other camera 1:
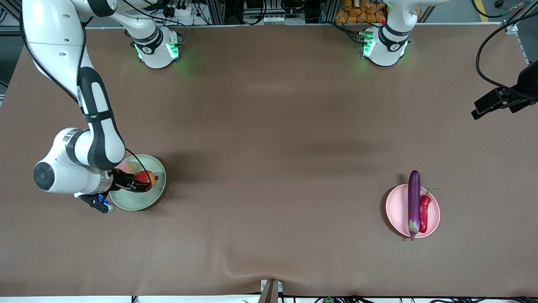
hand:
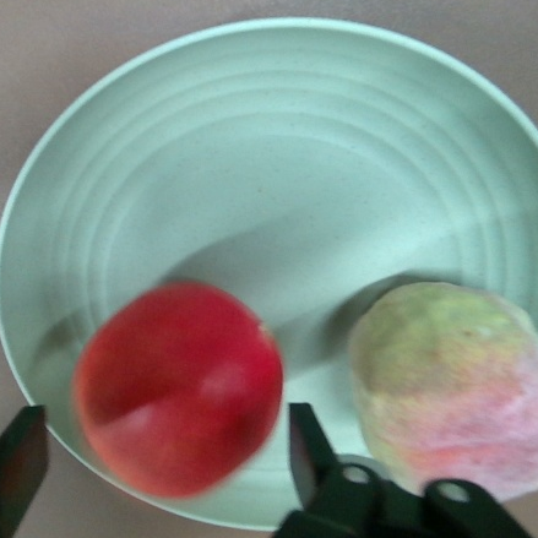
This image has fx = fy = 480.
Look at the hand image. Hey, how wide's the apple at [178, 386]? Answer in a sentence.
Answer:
In reality, the apple at [178, 386] is 0.076 m wide.
